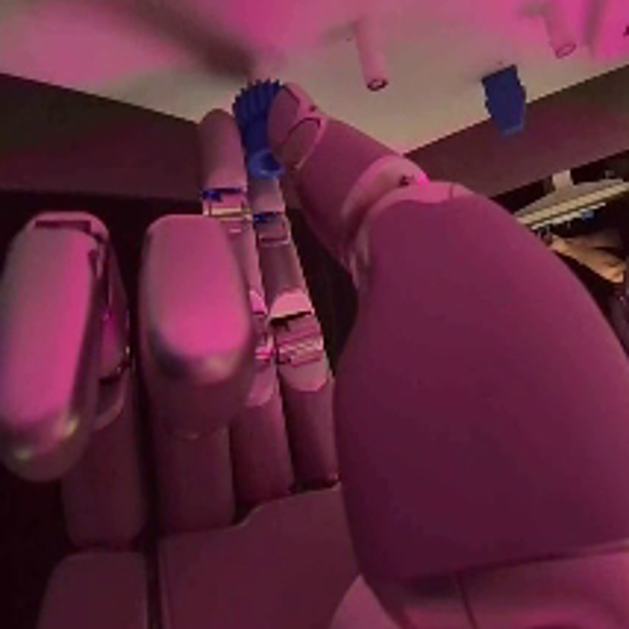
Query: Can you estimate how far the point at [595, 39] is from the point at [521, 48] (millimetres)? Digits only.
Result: 35
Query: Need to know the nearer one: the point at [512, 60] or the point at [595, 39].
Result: point at [595, 39]
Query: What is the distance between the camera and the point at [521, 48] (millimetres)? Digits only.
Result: 143
